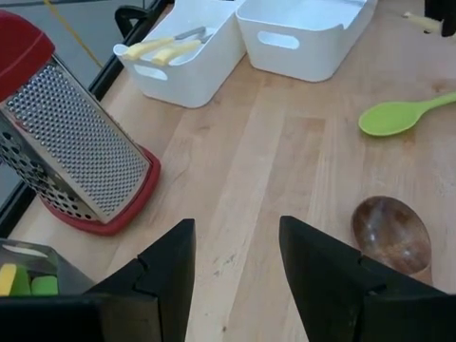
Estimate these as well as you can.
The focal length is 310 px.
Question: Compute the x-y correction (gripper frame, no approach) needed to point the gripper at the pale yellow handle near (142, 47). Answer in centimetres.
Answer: Left: 9.2 centimetres, up: 7.3 centimetres.

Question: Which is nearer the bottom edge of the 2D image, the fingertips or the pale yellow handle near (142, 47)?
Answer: The fingertips.

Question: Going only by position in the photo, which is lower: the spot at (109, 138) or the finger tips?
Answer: The finger tips.

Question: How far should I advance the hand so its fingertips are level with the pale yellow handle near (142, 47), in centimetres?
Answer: Roughly 32.7 centimetres.

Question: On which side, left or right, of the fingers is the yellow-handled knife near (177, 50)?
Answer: Left.

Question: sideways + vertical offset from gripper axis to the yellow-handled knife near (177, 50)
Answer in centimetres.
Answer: Left: 4.7 centimetres, up: 7.0 centimetres.

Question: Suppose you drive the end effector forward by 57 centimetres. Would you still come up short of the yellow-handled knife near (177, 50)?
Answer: No.

